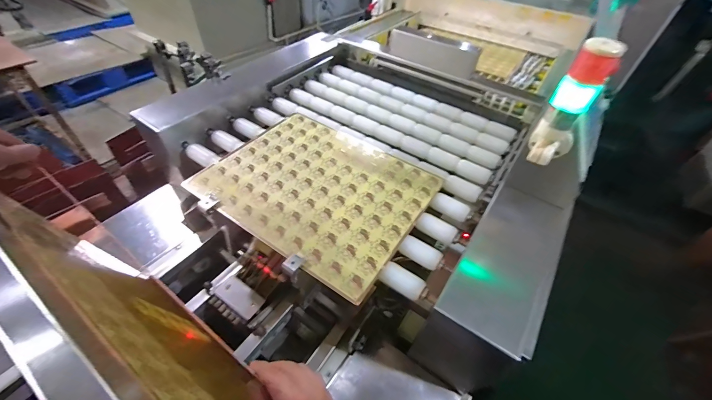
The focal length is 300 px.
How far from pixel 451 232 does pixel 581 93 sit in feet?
1.124

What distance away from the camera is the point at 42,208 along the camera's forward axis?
0.884 m

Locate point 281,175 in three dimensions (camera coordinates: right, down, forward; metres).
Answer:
(-0.188, -0.062, 0.766)

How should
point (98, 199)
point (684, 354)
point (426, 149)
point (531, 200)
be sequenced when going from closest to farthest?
point (531, 200) < point (426, 149) < point (98, 199) < point (684, 354)

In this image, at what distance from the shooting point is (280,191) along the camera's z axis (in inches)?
28.68

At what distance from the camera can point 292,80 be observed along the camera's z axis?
109.3 cm

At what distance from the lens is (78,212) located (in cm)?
87.2

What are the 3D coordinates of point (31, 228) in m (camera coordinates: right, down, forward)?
(-0.450, 0.040, 0.417)

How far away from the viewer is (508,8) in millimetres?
1369

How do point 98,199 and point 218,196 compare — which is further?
point 98,199

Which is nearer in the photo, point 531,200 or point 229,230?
point 531,200

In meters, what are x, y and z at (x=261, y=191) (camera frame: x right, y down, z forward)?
(-0.228, -0.021, 0.726)

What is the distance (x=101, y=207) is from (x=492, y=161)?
49.65 inches

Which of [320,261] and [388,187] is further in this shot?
[388,187]

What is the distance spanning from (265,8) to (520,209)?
103.43 inches

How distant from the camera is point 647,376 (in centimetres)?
147.7

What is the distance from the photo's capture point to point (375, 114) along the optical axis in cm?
100.5

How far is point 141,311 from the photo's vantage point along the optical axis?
49.0 cm

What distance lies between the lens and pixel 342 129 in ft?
3.026

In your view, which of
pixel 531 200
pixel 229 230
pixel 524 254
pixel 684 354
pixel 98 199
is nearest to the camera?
pixel 524 254

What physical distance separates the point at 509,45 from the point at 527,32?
0.084 meters

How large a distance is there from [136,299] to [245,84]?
0.768 meters

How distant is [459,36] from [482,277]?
132.4cm
